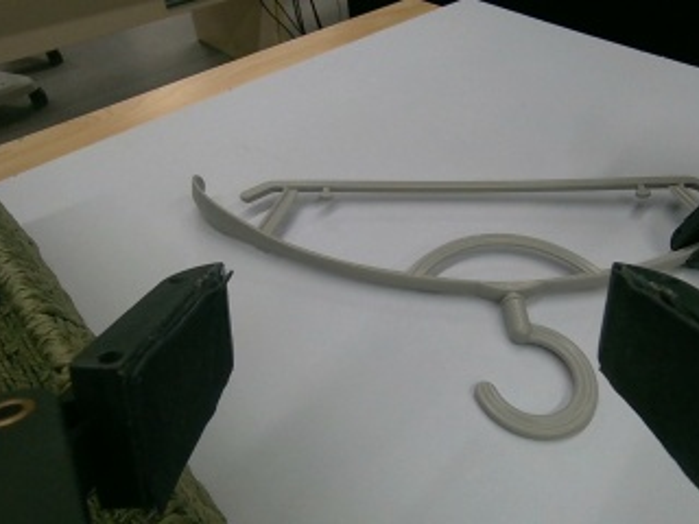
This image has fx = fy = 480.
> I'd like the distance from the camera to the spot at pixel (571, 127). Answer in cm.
41.6 cm.
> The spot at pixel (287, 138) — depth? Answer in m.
0.410 m.
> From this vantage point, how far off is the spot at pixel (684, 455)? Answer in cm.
7.4 cm.
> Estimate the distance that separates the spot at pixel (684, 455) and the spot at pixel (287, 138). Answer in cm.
37.8 cm.
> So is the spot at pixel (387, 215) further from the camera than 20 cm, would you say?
Yes.
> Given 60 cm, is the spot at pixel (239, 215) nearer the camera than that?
Yes.
